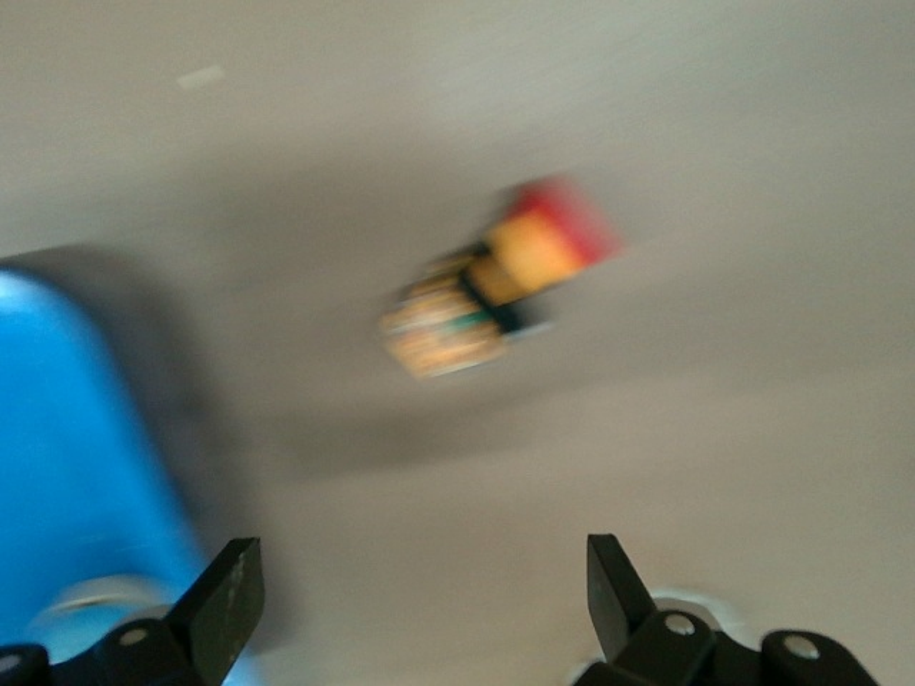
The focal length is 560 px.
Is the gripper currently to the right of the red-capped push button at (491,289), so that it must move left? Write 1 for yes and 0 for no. 0
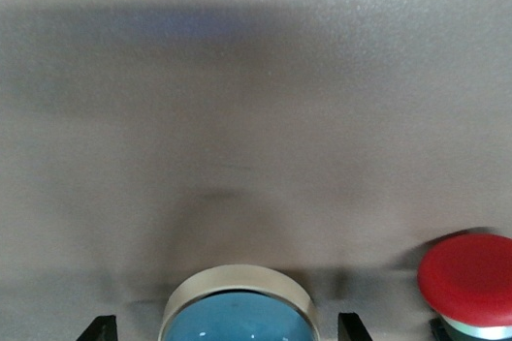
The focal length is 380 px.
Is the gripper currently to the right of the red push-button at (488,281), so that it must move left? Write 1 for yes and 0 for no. 0
